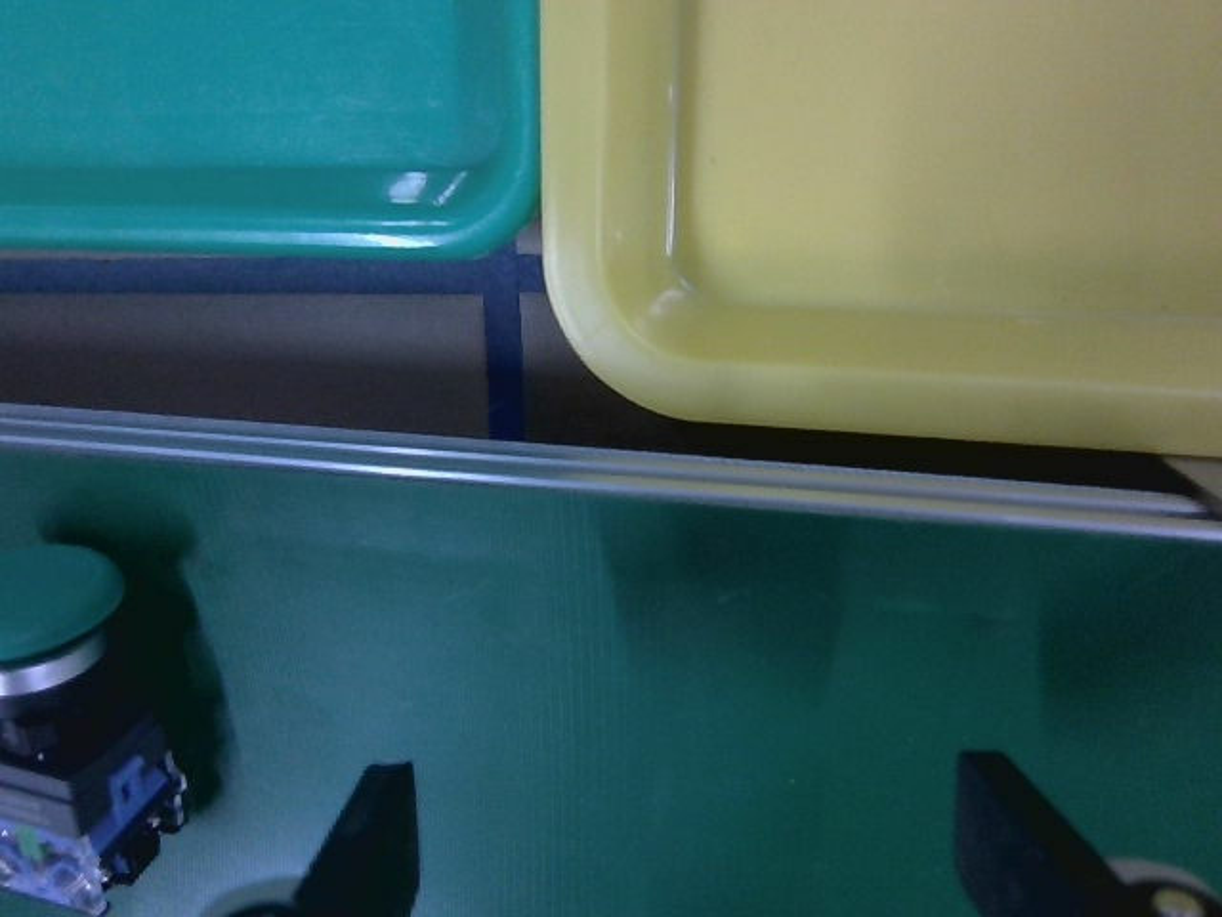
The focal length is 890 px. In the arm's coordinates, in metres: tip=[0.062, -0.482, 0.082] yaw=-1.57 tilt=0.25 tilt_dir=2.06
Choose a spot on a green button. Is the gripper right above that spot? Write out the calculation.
Green button: at (62, 591)
Where the gripper would land: (692, 734)
Error right in the picture ≈ -0.134 m
Error up in the picture ≈ 0.025 m
Picture right, in the arm's axes = (cos(yaw), sin(yaw)) = (cos(-1.57), sin(-1.57)) = (0.001, -1.000)
Picture up, in the arm's axes = (-sin(yaw), cos(yaw)) = (1.000, 0.001)
Move = error right × picture right + error up × picture up = -0.134 × (0.001, -1.000) + 0.025 × (1.000, 0.001) = (0.025, 0.134) m
New position = tip + move = (0.062, -0.482) + (0.025, 0.134) = (0.087, -0.348) m
Distance to move = √(0.025² + 0.134²) = 0.136 m
Lined up (within 0.02 m)? 0.136 ≥ 0.02, so no
